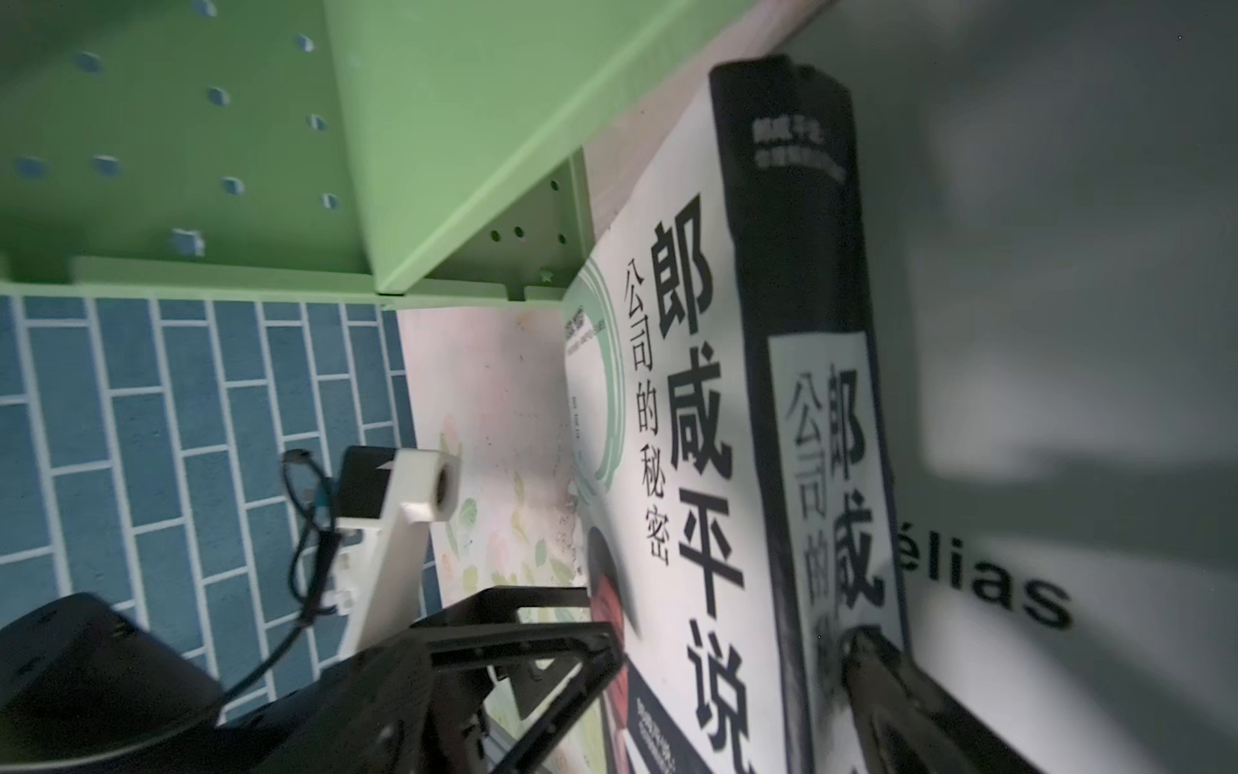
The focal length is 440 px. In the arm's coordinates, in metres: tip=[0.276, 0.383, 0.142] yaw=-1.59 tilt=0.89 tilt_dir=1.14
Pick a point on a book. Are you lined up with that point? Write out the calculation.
Book: pixel (716, 638)
Spot straight below the gripper: (696, 609)
Offset right in the image ≈ 0.007 m
Offset up in the image ≈ -0.003 m
Image right, in the arm's axes = (cos(yaw), sin(yaw)) = (cos(-1.59), sin(-1.59)) = (-0.019, -1.000)
Image up, in the arm's axes = (-sin(yaw), cos(yaw)) = (1.000, -0.019)
Move = offset right · image right + offset up · image up = 0.007 · (-0.019, -1.000) + (-0.003) · (1.000, -0.019) = (-0.003, -0.007) m
Goal = tip + move = (0.276, 0.383) + (-0.003, -0.007) = (0.273, 0.376) m
Length of the move = √((-0.003)² + (-0.007)²) = 0.008 m
Lined up (within 0.02 m)? 0.008 < 0.02, so yes
